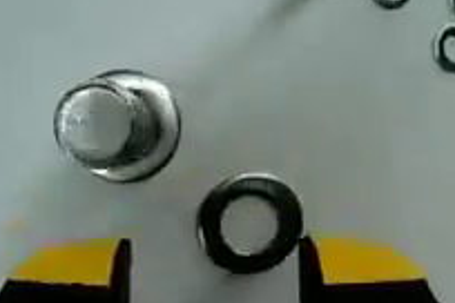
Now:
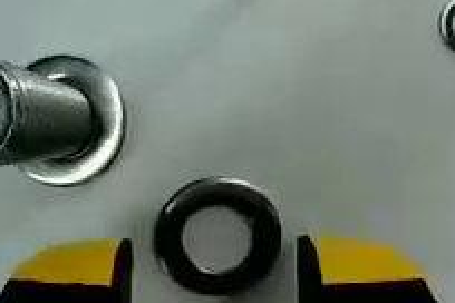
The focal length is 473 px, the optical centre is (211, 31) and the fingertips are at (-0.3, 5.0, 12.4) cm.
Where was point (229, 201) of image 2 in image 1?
[262, 193]
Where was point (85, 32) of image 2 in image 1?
[125, 46]
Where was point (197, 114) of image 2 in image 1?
[231, 120]
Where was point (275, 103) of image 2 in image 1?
[298, 111]
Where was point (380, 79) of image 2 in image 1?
[383, 92]
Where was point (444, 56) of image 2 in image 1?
[437, 74]
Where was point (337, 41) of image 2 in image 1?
[349, 59]
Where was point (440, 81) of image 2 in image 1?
[433, 96]
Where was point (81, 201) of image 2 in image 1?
[136, 194]
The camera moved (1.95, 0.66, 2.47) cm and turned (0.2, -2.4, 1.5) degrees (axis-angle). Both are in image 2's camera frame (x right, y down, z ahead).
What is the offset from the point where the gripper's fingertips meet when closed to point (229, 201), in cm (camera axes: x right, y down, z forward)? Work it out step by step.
Same point in image 1: (262, 193)
Lens distortion: small
With the camera's turn undone = (262, 193) rotated by (-0.2, 2.4, -1.5) degrees = (287, 194)
Disparity in x = 287 - 229 = 58 px
Pixels from centre = 287 - 211 = 76 px
Depth = (focal length · move right - pixels from centre · move ahead) / disparity = (473 · 1.95 - 76 · 2.47) / 58 = (922.35 - 187.72) / 58 = 734.63 / 58 = 12.7 cm
Right of the camera ≈ 0.5 cm
Down from the camera ≈ 4.8 cm
From the fingertips = (right, down, depth) - fingertips = (0.5, 4.8, 12.7) - (-0.3, 5.0, 12.4) = (0.8, -0.2, 0.3) cm
Between the fingers? yes
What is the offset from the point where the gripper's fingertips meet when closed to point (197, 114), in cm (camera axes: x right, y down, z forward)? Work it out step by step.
Same point in image 1: (231, 120)
Lens distortion: small
With the camera's turn undone = (231, 120) rotated by (-0.2, 2.4, -1.5) degrees = (253, 121)
Disparity in x = 253 - 197 = 56 px
Pixels from centre = 253 - 211 = 42 px
Depth = (focal length · move right - pixels from centre · move ahead) / disparity = (473 · 1.95 - 42 · 2.47) / 56 = (922.35 - 103.74) / 56 = 818.61 / 56 = 14.6 cm
Right of the camera = (x - centre x) · depth / focal length = (197 - 211) · 14.6 / 473 = -0.4 cm
Down from the camera = (y - centre y) · depth / focal length = (114 - 31) · 14.6 / 473 = 2.6 cm
From the fingertips = (right, down, depth) - fingertips = (-0.4, 2.6, 14.6) - (-0.3, 5.0, 12.4) = (-0.1, -2.4, 2.2) cm
Between the fingers? no
